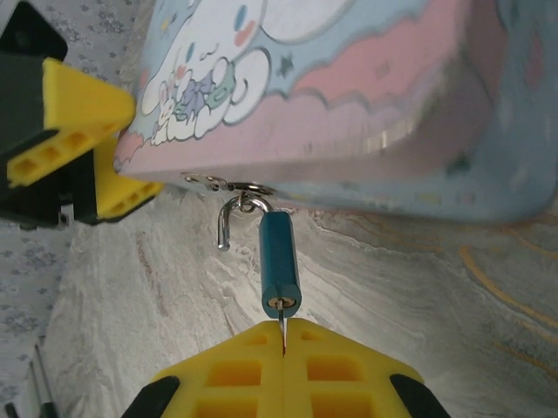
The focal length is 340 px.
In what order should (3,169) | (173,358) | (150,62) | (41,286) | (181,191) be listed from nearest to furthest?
(3,169)
(150,62)
(173,358)
(181,191)
(41,286)

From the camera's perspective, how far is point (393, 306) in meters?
0.12

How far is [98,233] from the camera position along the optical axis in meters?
0.45

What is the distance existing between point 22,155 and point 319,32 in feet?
0.45

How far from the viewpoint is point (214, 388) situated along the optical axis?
0.198ft

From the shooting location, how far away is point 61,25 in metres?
0.60

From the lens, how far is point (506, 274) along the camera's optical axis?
99 mm

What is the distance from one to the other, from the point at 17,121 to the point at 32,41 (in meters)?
0.09

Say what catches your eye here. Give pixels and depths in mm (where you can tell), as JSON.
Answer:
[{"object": "padlock", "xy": [280, 261], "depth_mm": 93}, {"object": "tin", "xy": [366, 113], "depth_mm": 56}, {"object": "silver shackle", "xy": [223, 224]}, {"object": "key", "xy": [282, 320], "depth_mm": 93}]

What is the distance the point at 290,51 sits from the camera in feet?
0.24

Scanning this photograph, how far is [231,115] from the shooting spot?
0.293 ft

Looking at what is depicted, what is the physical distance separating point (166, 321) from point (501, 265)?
0.22 m

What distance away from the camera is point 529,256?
0.10 m

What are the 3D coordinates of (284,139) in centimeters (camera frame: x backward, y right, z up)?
(-7.1, 0.1, 1.4)

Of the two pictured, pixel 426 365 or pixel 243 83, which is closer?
pixel 243 83

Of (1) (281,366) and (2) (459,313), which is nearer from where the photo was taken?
(1) (281,366)

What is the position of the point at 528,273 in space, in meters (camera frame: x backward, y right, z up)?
(-0.095, 0.070, -0.018)
